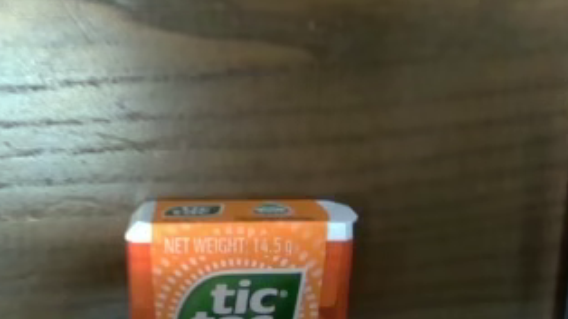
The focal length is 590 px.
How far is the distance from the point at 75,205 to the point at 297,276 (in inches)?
1.74

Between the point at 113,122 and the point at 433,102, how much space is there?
0.062m

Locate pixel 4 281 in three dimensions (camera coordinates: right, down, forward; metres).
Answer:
(-0.054, 0.024, 0.108)

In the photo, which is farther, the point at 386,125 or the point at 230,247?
the point at 386,125

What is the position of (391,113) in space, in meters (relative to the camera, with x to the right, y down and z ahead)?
(0.021, -0.009, 0.117)

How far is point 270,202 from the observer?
11.4 centimetres

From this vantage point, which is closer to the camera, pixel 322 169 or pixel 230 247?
pixel 230 247

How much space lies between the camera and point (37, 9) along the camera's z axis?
0.101 meters

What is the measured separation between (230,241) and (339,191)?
1.18 inches

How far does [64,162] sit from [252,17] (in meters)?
0.044

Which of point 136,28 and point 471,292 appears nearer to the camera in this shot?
point 136,28

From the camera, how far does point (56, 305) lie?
0.111 m

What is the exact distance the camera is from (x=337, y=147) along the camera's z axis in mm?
116

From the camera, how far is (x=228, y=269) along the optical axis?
0.097 meters

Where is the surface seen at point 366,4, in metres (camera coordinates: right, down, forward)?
(0.015, -0.029, 0.112)

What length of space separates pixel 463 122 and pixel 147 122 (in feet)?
0.204

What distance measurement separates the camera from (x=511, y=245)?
12.7cm

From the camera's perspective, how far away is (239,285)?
9.7 centimetres

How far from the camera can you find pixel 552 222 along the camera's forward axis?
0.127 m

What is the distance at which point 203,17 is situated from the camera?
0.107 m
